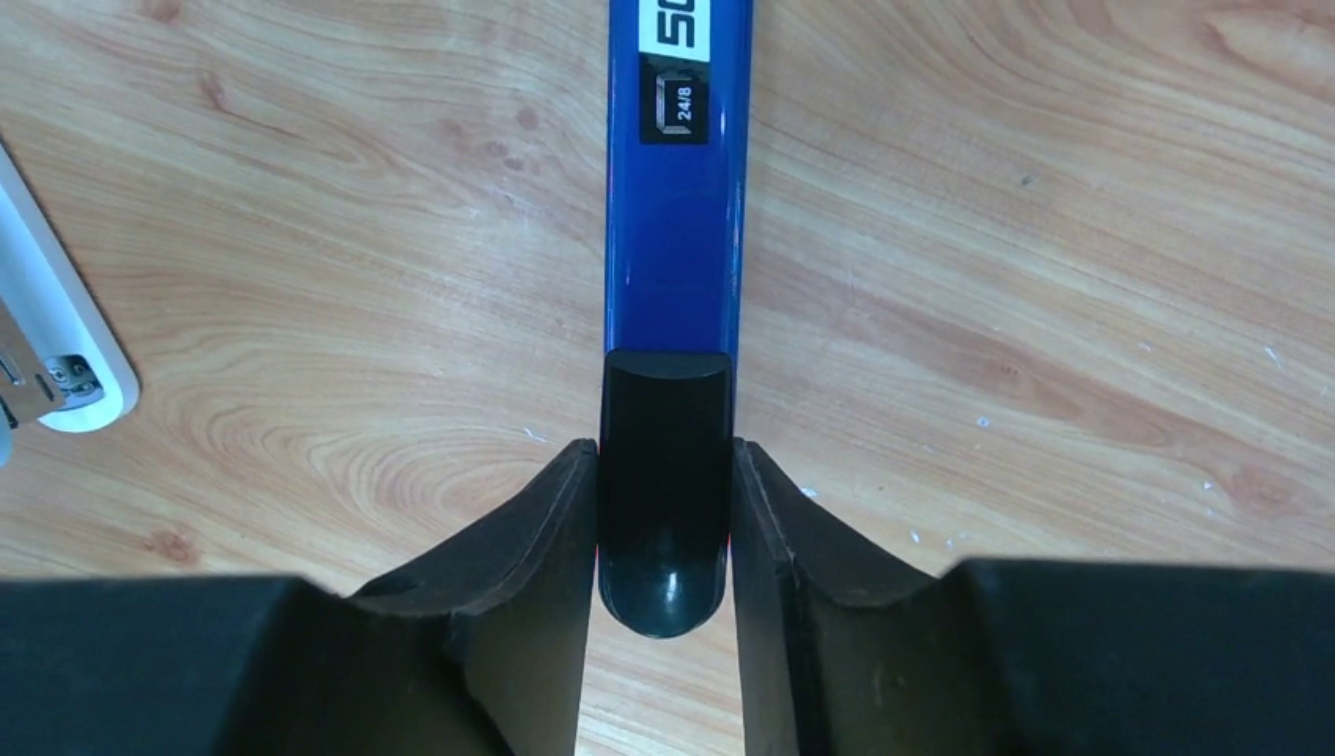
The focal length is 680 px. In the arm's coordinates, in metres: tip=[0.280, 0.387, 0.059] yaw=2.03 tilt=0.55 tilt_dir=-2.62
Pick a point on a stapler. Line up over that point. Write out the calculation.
Stapler: pixel (66, 374)
Going straight down, the gripper lands at: (633, 456)
Error right in the picture ~ -0.159 m
Error up in the picture ~ 0.008 m
Picture right, in the arm's axes = (cos(yaw), sin(yaw)) = (cos(2.03), sin(2.03)) = (-0.443, 0.896)
Picture up, in the arm's axes = (-sin(yaw), cos(yaw)) = (-0.896, -0.443)
Move = error right * picture right + error up * picture up = -0.159 * (-0.443, 0.896) + 0.008 * (-0.896, -0.443) = (0.063, -0.146) m
New position = tip + move = (0.280, 0.387) + (0.063, -0.146) = (0.343, 0.241) m
Distance to move = sqrt(0.063**2 + (-0.146)**2) = 0.159 m
Already lined up (within 0.02 m)? 0.159 >= 0.02, so no
